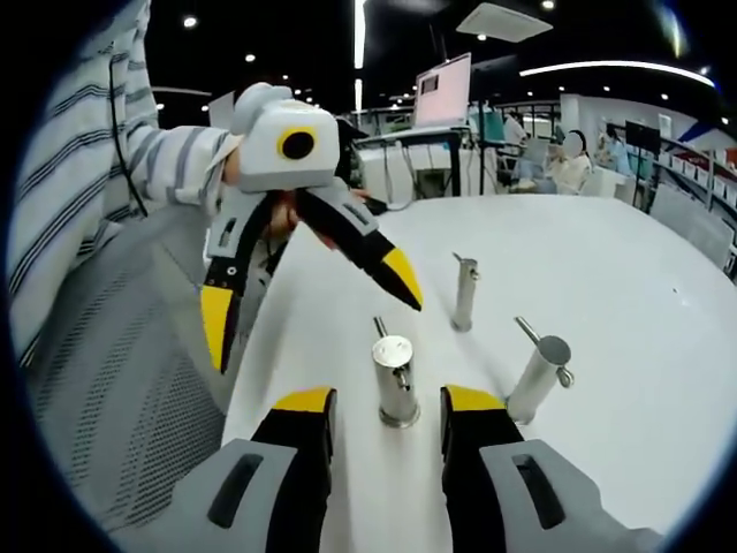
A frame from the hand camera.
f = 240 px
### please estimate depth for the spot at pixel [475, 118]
154.2 cm

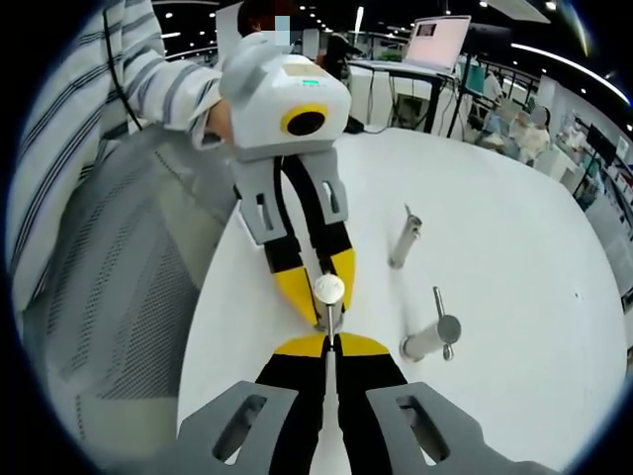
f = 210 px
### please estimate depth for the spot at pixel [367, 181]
30.3 cm

